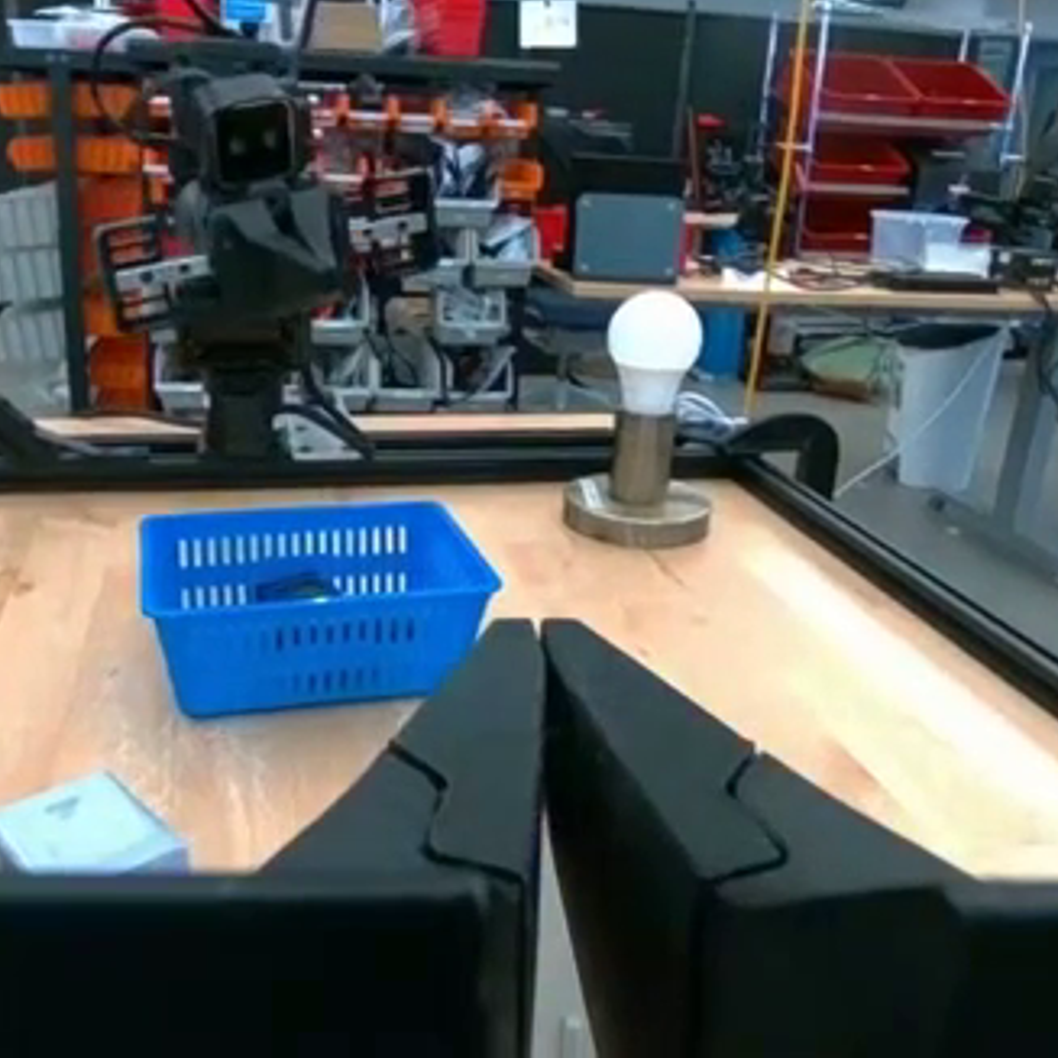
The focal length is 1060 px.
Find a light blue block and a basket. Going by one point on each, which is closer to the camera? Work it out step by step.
Light blue block: at (79, 829), depth ≈ 33.6 cm
Basket: at (315, 603), depth ≈ 43.8 cm
Comparison: 33.6 < 43.8
Closer: light blue block
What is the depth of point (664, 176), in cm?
225.3
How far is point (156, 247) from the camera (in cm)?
54.8
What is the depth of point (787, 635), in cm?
54.9
